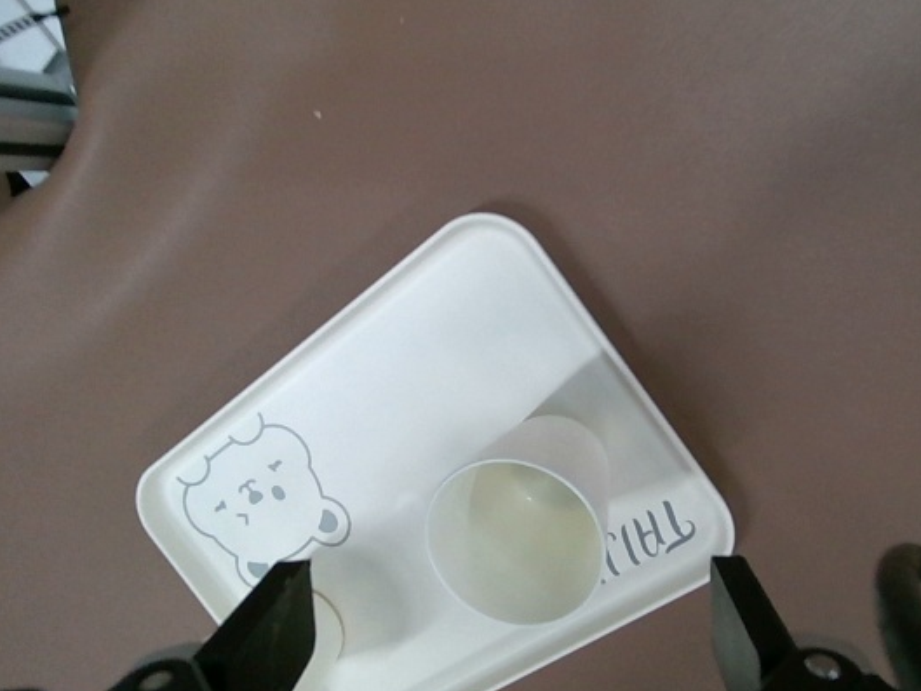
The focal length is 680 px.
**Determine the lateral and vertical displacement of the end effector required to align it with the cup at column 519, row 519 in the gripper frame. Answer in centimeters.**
1 cm to the left, then 6 cm down

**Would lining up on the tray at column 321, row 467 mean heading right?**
No

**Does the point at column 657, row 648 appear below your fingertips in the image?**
Yes

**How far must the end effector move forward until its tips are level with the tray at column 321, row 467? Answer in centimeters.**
Approximately 22 cm

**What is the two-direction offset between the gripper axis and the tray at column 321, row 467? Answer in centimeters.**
12 cm to the left, then 5 cm down

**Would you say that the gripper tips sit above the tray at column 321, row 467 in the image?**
No

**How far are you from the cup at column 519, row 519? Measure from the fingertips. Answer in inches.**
Approximately 7 in

